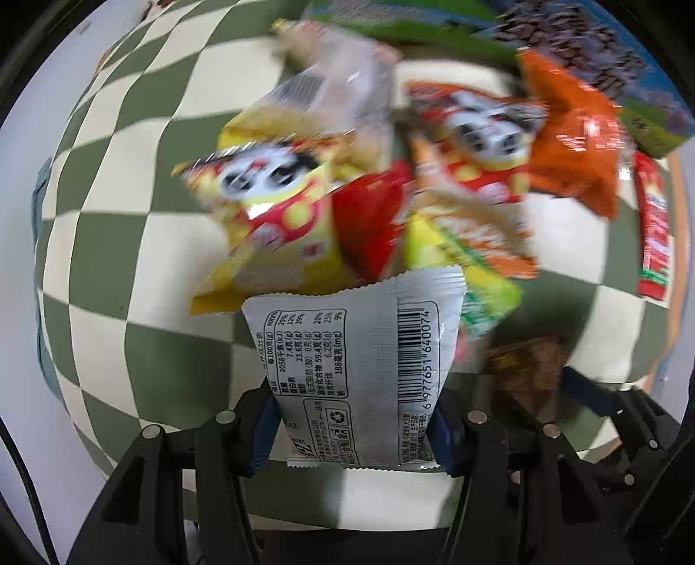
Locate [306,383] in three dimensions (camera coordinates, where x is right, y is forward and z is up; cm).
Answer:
(-1.4, 7.8, -2.8)

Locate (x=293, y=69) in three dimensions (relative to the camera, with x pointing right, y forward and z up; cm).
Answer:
(-4.0, 13.1, 15.1)

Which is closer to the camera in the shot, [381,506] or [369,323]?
[369,323]

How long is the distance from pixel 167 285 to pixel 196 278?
0.082 feet

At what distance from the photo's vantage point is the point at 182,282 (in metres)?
0.142

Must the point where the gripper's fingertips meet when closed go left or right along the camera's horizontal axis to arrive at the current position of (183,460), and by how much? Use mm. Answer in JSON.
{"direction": "left", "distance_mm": 48}

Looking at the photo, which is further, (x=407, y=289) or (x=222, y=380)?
(x=222, y=380)

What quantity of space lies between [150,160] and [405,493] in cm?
29.1

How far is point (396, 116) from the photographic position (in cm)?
13.1

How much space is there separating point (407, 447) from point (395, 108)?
0.170 meters

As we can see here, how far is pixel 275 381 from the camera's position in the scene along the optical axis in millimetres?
81

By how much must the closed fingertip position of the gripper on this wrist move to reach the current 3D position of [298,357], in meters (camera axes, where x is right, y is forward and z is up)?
(-0.016, -0.053, 0.016)

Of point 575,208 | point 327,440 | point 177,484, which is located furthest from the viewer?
point 575,208

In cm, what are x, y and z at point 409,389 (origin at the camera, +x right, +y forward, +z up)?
(1.6, 7.1, -2.7)

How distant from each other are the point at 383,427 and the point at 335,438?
0.71 inches

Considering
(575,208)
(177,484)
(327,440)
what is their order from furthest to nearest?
(575,208) > (327,440) > (177,484)

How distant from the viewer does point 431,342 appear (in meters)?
0.068

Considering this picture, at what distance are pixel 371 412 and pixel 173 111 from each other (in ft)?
0.737

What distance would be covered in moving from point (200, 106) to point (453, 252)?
18.5 centimetres

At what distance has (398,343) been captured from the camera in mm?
70

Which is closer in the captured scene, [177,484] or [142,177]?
[177,484]

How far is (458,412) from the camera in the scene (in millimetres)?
73

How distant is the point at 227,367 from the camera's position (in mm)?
143

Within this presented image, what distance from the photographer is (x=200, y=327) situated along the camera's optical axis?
14.2 cm

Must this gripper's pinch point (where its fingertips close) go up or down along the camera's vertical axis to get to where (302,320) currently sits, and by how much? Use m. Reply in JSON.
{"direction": "up", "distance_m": 0.027}

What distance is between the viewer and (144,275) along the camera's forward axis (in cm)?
14.1

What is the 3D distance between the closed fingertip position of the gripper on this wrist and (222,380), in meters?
0.082
